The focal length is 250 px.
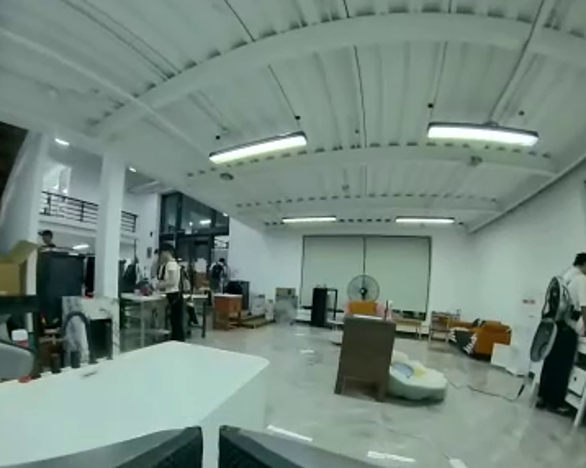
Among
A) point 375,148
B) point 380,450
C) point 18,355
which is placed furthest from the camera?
point 375,148

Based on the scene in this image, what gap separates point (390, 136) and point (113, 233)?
382.0 centimetres

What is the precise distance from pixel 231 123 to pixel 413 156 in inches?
95.18

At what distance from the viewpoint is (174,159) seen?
3.671 m

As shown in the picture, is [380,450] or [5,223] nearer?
[380,450]

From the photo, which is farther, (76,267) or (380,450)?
(76,267)

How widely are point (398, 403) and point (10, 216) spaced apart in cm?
519.3

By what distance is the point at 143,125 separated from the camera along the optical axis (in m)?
2.718

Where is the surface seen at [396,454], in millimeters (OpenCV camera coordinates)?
(850, 1392, 1328)

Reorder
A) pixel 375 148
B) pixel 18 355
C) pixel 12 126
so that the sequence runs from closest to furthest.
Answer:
pixel 18 355
pixel 12 126
pixel 375 148

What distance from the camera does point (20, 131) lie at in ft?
6.152

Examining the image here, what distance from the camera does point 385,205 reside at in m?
5.606

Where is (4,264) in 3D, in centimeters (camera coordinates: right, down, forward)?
(-252.6, 6.3, 126.6)

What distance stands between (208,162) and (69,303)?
2.958 m

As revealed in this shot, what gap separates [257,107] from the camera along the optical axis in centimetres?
281.9

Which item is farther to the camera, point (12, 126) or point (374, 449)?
point (12, 126)

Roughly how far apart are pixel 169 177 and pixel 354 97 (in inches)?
110.82

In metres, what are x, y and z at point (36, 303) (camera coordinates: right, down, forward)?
(-2.009, 0.431, 1.236)

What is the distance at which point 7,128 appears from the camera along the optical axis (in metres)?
1.731

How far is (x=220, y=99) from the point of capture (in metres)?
2.611

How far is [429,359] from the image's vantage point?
4318 millimetres

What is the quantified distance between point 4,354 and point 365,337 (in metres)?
2.594

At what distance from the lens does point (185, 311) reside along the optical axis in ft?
10.395
